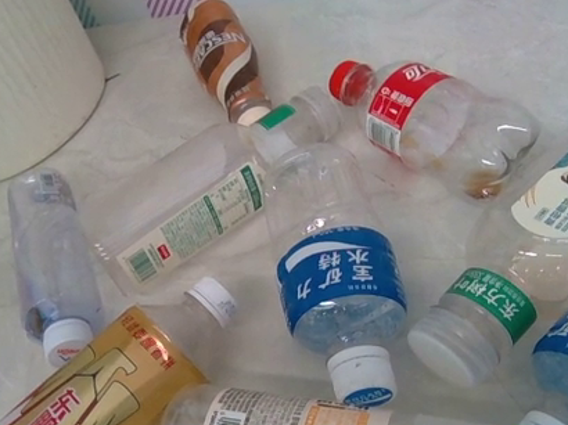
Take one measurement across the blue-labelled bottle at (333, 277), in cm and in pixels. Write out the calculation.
Real size ≈ 6.3 cm
Edge pixels: (280, 291), (395, 263)
Size in pixels = sqrt((395 - 280)^2 + (291 - 263)^2) = 118 px
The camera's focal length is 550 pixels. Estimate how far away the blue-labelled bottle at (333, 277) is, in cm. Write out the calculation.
Depth = focal length * real size / size in pixels = 550 * 6.3 / 118 = 29.4 cm
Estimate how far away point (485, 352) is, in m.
0.250
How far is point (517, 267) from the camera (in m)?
0.262
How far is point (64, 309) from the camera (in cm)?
36.1
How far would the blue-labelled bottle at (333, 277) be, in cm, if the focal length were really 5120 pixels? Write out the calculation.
Depth = focal length * real size / size in pixels = 5120 * 6.3 / 118 = 273.4 cm
